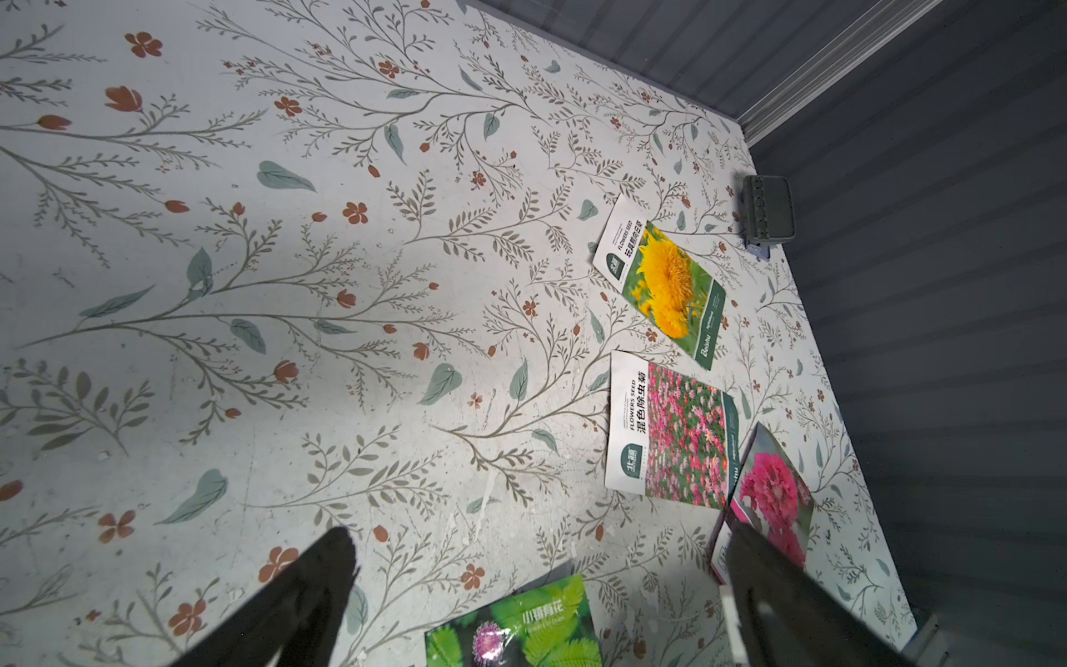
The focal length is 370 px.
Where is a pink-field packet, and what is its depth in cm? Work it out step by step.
Pixel: (672, 434)
Edges: (659, 497), (682, 375)
Size in pixels = √((682 − 659)² + (497 − 375)²) = 124 px
Physical size ≈ 11.4 cm
Depth = focal length × physical size ÷ size in pixels = 370 × 11.4 ÷ 124 = 34.0 cm
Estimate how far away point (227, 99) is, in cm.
23.8
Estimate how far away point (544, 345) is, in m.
0.307
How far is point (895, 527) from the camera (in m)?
0.525
